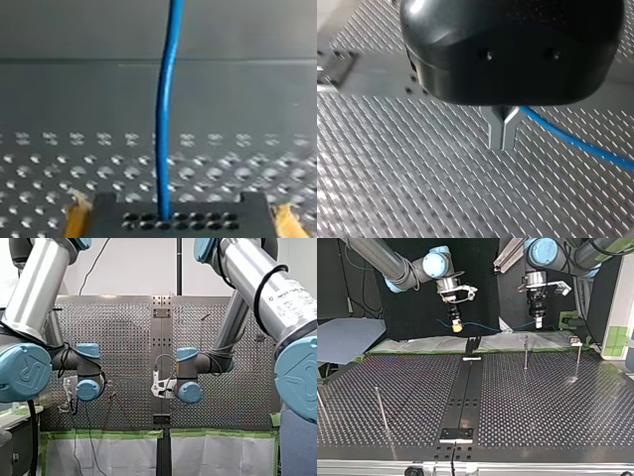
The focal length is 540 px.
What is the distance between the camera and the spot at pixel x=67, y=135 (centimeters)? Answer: 39.0 cm.
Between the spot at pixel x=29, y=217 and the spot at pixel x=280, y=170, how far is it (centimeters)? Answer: 19.0 cm.
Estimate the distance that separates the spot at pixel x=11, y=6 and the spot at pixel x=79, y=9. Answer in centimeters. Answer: 4.7 cm.
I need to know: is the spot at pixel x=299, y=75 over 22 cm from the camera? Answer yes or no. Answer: Yes.
